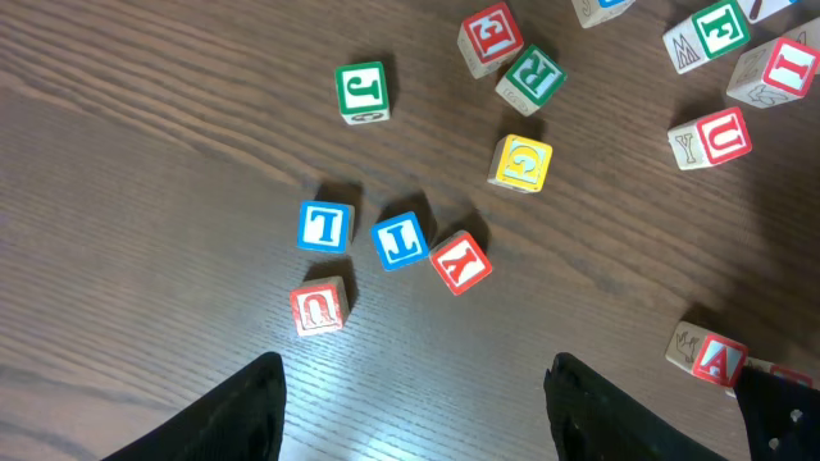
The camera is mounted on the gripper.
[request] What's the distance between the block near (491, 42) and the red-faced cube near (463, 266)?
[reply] roughly 14.0 centimetres
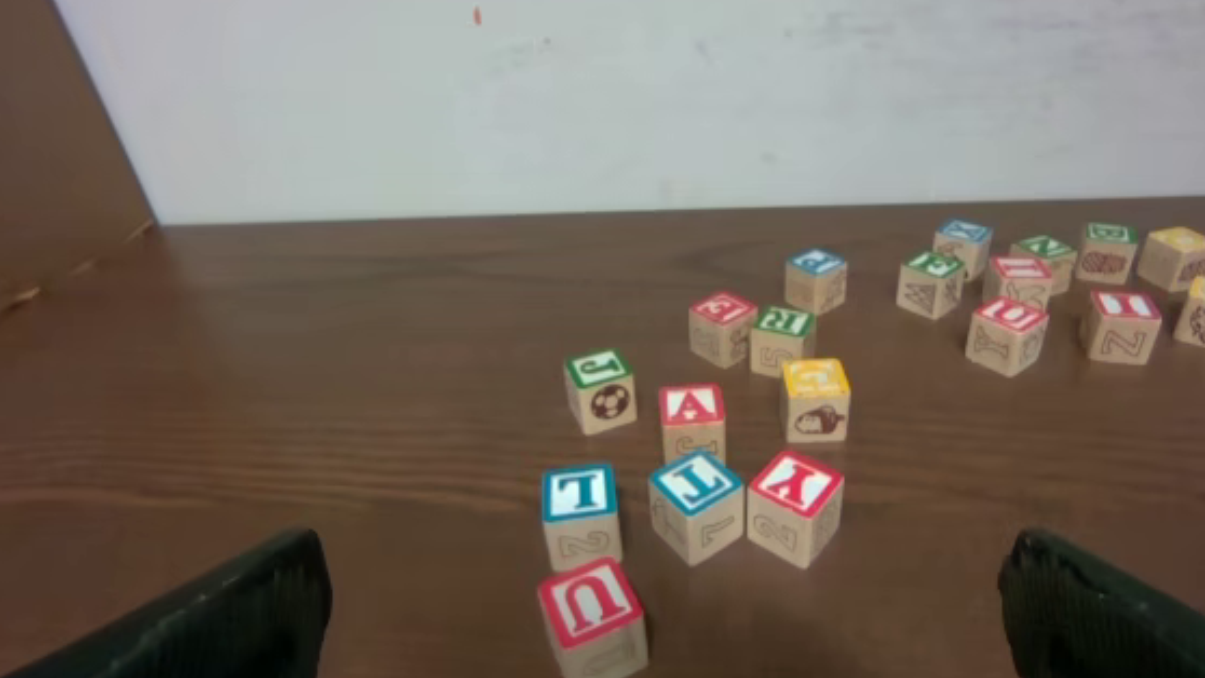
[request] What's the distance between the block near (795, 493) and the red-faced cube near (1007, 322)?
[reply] roughly 17.8 centimetres
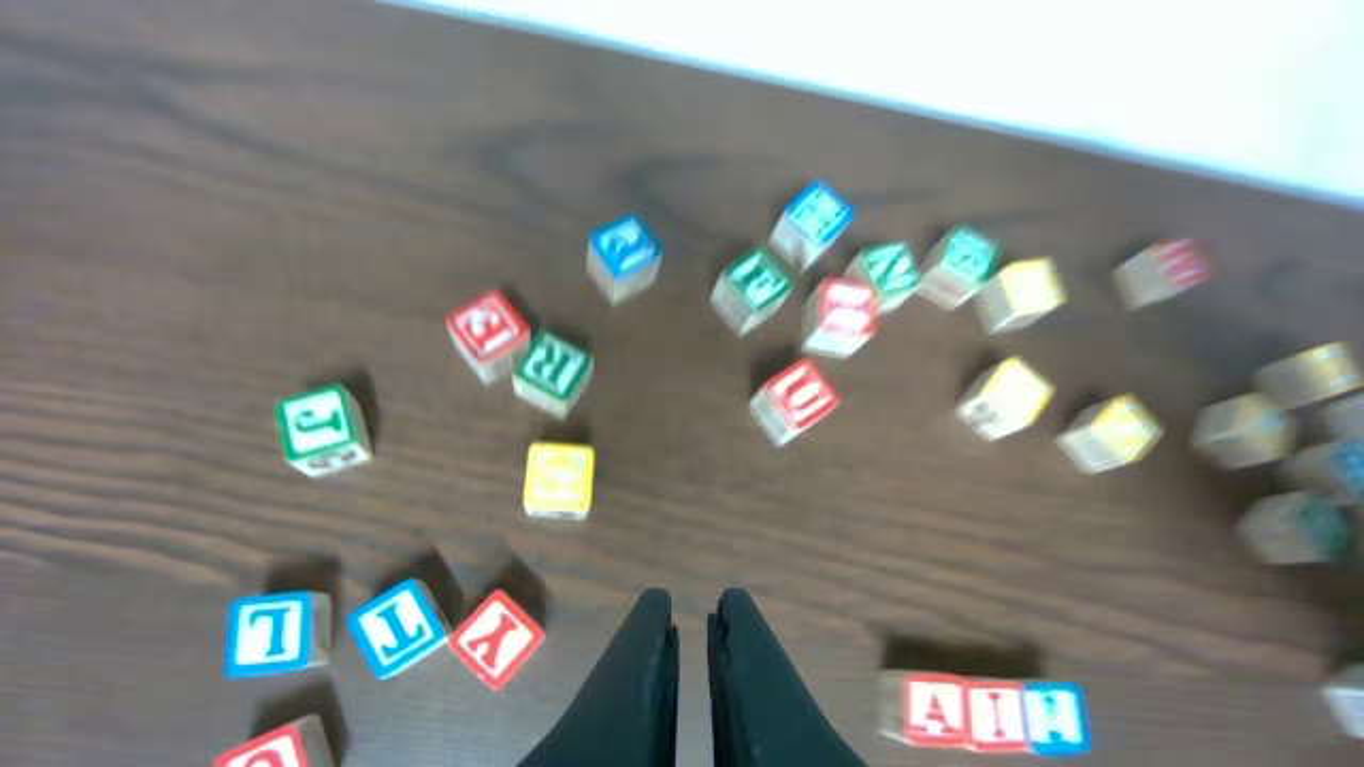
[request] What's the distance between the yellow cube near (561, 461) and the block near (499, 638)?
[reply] roughly 8.1 centimetres
